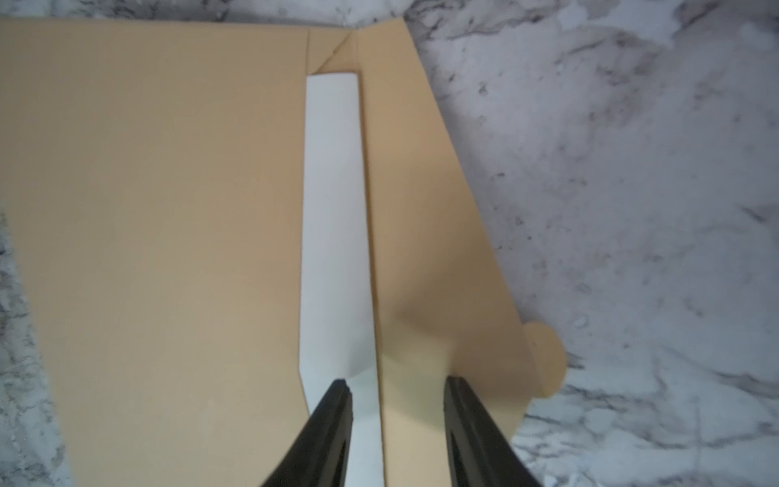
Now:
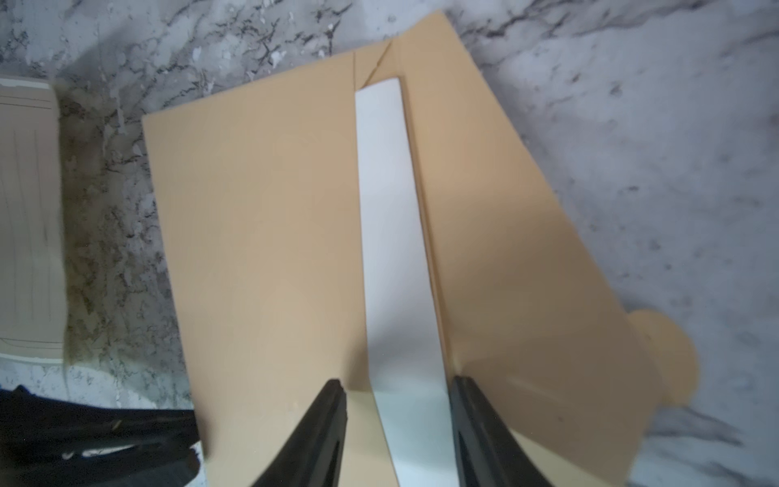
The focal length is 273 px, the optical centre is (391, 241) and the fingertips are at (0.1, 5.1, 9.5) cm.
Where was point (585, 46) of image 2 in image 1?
[457, 49]
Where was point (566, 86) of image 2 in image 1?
[444, 85]
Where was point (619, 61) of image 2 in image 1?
[483, 64]
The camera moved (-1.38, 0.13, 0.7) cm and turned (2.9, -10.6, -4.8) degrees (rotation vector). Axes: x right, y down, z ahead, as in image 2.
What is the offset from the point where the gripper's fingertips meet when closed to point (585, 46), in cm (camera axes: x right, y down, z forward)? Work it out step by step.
Match in image 1: (457, 49)
Lens distortion: small
Corrected for the turn = (457, 49) rotated by (-2.9, 10.6, 4.8) degrees = (527, 65)
Parallax in x = 527 - 585 = -58 px
Pixels from centre = 527 - 391 = 136 px
Depth = (focal length × move right - pixels from centre × move ahead) / parallax = (273 × (-1.38) - 136 × 0.7) / (-58) = (-376.74 - 95.2) / (-58) = -471.94 / (-58) = 8.1 cm
Right of the camera ≈ 5.8 cm
Down from the camera ≈ -5.4 cm
From the fingertips = (right, down, depth) - fingertips = (5.8, -5.4, 8.1) - (0.1, 5.1, 9.5) = (5.7, -10.5, -1.4) cm
Between the fingers? no
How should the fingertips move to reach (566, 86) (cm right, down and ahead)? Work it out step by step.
Match in image 1: (444, 85)
Lens distortion: small
Corrected for the turn = (444, 85) rotated by (-2.9, 10.6, 4.8) degrees = (510, 102)
Parallax in x = 510 - 566 = -56 px
Pixels from centre = 510 - 391 = 119 px
Depth = (focal length × move right - pixels from centre × move ahead) / parallax = (273 × (-1.38) - 119 × 0.7) / (-56) = (-376.74 - 83.3) / (-56) = -460.04 / (-56) = 8.2 cm
Right of the camera ≈ 5.3 cm
Down from the camera ≈ -4.4 cm
From the fingertips = (right, down, depth) - fingertips = (5.3, -4.4, 8.2) - (0.1, 5.1, 9.5) = (5.2, -9.5, -1.3) cm
Between the fingers? no
